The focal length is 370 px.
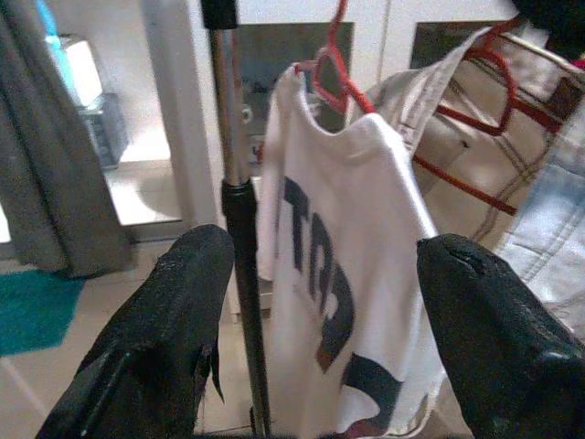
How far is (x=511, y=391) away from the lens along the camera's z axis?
0.062 meters

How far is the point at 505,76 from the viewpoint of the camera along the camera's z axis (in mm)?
278

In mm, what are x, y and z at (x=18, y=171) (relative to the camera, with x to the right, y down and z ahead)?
(-692, -134, 925)

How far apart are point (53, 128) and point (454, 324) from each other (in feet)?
3.536

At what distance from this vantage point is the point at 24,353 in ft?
3.200

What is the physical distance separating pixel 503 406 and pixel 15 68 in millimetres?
1088

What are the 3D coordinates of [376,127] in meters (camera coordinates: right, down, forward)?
(0.051, -0.059, 0.225)

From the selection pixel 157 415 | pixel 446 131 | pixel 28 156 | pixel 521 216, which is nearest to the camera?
pixel 157 415

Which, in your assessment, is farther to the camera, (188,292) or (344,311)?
(344,311)

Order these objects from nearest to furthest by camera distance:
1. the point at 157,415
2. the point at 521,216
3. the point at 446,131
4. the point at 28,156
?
the point at 157,415
the point at 521,216
the point at 446,131
the point at 28,156

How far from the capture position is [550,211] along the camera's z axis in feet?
0.771

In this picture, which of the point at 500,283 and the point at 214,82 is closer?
the point at 500,283

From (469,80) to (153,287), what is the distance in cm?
30.7

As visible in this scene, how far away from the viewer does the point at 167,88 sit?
0.857m

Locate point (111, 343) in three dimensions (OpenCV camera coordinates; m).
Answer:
(-0.030, 0.019, 0.060)

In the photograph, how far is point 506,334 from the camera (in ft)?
0.208

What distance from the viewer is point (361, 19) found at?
670mm

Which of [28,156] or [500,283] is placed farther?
[28,156]

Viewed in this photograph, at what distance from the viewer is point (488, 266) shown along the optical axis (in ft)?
0.250

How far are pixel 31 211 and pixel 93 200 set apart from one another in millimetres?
151

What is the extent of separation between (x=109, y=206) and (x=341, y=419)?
1.038 meters

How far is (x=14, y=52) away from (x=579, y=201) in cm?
107.0

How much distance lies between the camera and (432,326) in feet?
0.304
